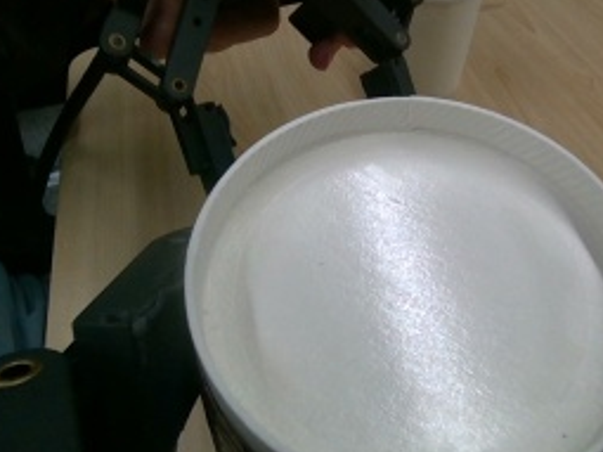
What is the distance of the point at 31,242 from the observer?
38.8 centimetres

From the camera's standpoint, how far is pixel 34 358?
7.1cm

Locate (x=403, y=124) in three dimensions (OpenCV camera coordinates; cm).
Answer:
(1.9, -1.9, 9.4)

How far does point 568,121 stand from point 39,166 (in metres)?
0.399

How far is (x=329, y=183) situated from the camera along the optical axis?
92mm

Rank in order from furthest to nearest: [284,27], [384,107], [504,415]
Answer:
[284,27] → [384,107] → [504,415]

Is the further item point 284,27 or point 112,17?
point 284,27

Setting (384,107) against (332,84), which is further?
(332,84)

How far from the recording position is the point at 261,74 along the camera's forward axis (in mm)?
440

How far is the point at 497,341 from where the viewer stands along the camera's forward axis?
0.240 ft

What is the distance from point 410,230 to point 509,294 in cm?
1.9

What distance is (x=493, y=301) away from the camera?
7.7cm

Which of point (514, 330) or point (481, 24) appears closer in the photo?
point (514, 330)

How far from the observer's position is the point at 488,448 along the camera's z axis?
6.5 centimetres

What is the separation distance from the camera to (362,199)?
89 millimetres

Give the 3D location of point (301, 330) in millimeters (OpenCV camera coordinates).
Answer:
(0, 16, 77)

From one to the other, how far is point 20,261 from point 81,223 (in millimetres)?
60

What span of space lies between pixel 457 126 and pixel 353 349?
4.6 cm

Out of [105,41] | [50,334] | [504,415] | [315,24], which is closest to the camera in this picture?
[504,415]

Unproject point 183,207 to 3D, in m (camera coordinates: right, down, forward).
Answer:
(-0.080, -0.013, 0.361)

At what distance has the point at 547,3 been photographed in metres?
0.455

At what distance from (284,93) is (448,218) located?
0.355m

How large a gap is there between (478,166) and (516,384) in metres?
0.039
